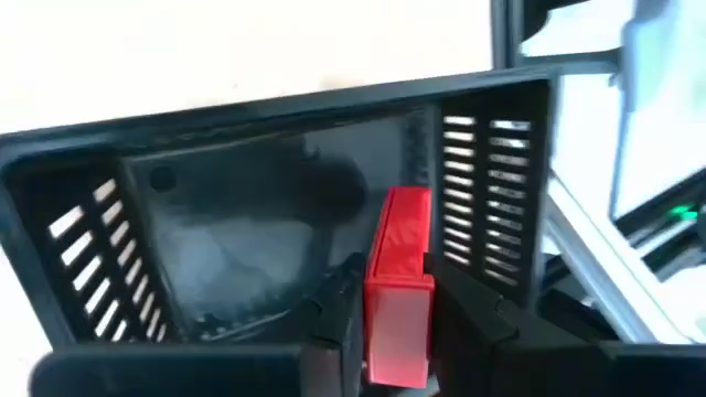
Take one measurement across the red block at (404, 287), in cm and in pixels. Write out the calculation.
True size: about 1.6 cm
Edges: (365, 287), (434, 287)
Size in pixels = 434 - 365 = 69 px
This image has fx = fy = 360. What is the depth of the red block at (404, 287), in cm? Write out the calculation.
Distance = focal length * true size / size in pixels = 360 * 1.6 / 69 = 8.3 cm
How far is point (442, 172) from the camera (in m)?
0.15
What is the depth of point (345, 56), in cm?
13.2
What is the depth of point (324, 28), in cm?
12.6
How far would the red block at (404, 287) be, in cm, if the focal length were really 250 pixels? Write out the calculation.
Distance = focal length * true size / size in pixels = 250 * 1.6 / 69 = 5.8 cm
